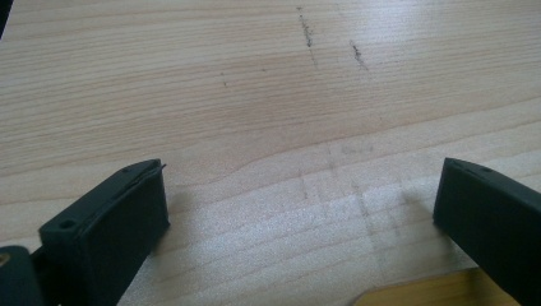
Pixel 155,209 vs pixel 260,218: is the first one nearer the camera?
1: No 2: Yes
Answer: 2
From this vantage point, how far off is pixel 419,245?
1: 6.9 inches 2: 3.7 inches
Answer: 2
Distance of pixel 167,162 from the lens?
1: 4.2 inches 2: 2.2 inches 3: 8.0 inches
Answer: 1
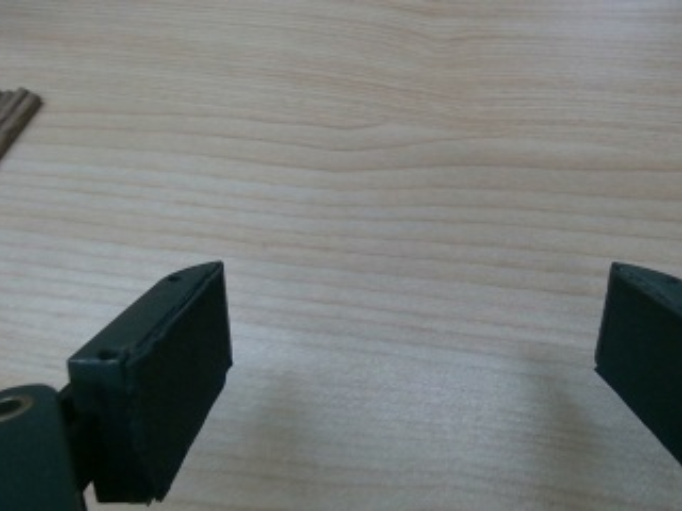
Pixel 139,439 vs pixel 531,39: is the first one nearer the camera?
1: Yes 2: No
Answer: 1
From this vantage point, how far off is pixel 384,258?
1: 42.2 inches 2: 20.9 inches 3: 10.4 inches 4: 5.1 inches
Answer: 4
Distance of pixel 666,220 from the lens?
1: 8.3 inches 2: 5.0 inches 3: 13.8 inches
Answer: 2
